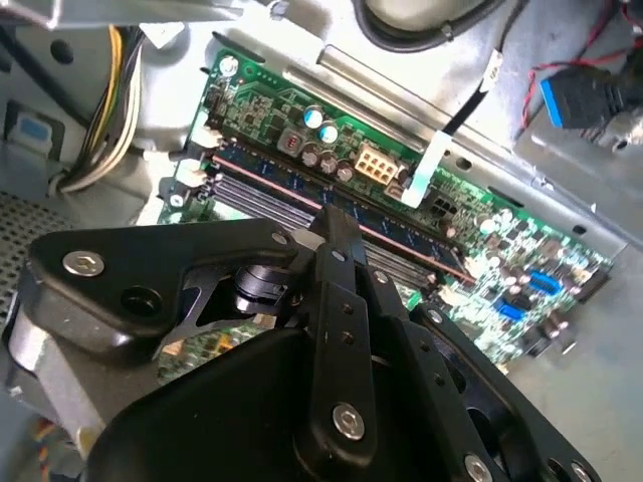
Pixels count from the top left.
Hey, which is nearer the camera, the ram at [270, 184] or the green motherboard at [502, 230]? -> the ram
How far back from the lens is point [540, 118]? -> roughly 192 mm
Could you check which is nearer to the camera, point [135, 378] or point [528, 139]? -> point [135, 378]
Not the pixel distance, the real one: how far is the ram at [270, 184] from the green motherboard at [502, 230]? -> roughly 132 mm
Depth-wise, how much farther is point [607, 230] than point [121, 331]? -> roughly 166 mm
